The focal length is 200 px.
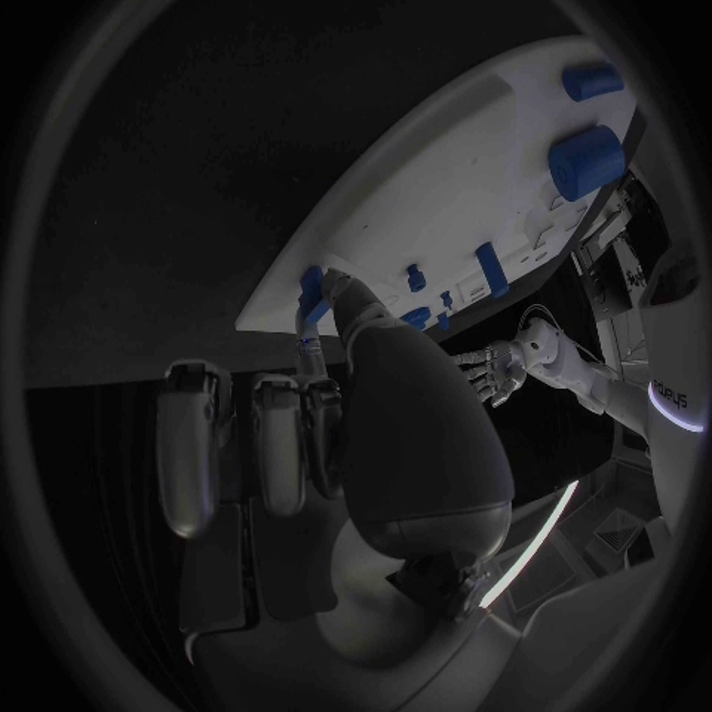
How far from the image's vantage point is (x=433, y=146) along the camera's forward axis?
2.77 inches

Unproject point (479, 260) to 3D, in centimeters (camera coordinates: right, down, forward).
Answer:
(11.4, -6.6, 14.7)

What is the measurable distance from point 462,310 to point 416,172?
1.360ft

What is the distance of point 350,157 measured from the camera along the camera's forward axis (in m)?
0.09

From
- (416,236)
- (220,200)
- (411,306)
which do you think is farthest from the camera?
(411,306)

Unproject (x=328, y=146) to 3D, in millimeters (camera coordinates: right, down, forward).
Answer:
(-10, -81, 77)

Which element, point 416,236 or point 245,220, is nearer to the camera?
point 245,220

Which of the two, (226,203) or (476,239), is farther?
(476,239)

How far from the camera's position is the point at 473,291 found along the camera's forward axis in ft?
0.93

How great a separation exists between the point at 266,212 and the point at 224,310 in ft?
0.34

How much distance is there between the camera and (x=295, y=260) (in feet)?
0.41

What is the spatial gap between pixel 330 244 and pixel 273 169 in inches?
1.99

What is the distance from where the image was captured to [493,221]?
132mm

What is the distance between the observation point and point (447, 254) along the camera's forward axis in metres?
0.17

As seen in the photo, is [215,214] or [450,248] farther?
[450,248]

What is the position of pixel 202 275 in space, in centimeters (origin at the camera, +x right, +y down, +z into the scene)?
(-10.6, -4.6, 11.8)

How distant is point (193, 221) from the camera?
8.0 centimetres

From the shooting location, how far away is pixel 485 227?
137 mm

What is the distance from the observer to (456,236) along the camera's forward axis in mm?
141

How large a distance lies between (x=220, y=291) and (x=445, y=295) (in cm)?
27.4

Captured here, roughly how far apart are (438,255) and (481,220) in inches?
1.84

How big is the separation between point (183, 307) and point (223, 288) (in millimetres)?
41

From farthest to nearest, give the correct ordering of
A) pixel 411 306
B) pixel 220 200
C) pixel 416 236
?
pixel 411 306 > pixel 416 236 > pixel 220 200
